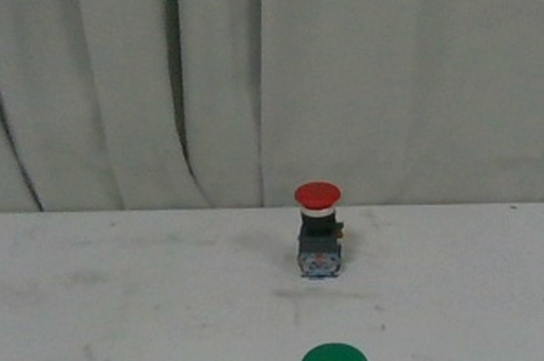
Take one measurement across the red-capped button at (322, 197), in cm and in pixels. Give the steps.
True size ≈ 3.6 cm
Edges: (295, 197), (339, 197)
Size in the image = 339 - 295 = 44 px
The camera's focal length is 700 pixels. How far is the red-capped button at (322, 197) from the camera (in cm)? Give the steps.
Depth = focal length × true size / size in the image = 700 × 3.6 / 44 = 57.3 cm
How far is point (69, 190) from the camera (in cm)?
69.6
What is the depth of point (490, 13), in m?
0.586
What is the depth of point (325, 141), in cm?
66.0
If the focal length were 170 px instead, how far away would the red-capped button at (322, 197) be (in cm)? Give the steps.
Depth = focal length × true size / size in the image = 170 × 3.6 / 44 = 13.9 cm
